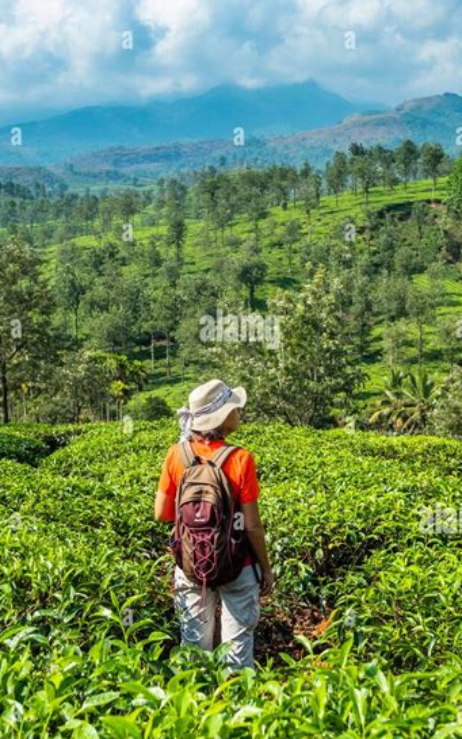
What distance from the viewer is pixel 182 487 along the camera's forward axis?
482 centimetres

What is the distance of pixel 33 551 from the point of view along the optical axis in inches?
224

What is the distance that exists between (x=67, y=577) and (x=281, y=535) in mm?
2604

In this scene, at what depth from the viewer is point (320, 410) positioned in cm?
3186

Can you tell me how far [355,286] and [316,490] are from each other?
71.0 metres

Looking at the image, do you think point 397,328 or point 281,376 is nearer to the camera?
point 281,376

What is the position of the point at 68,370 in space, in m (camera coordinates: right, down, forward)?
(-12.08, 0.05, 52.38)

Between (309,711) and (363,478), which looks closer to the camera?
(309,711)

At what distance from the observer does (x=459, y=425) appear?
39.6 m

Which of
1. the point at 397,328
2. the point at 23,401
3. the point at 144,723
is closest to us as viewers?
the point at 144,723

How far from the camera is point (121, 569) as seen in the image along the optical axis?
5.54 meters

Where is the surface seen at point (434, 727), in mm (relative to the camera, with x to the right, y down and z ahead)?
(863, 1520, 2982)

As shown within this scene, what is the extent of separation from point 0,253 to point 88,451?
18283 mm

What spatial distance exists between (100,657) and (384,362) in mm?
67582

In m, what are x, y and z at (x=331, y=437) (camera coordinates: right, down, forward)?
(2.41, 1.64, 16.86)

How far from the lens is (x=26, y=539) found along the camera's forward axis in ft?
19.5

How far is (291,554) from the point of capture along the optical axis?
22.6 feet

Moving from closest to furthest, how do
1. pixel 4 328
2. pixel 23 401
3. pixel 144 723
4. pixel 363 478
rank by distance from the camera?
pixel 144 723 → pixel 363 478 → pixel 4 328 → pixel 23 401

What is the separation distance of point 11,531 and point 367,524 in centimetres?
345

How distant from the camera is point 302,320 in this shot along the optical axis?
30307 millimetres

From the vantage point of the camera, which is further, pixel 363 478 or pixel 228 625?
pixel 363 478

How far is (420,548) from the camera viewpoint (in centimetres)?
634

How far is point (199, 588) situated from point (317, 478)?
5077mm
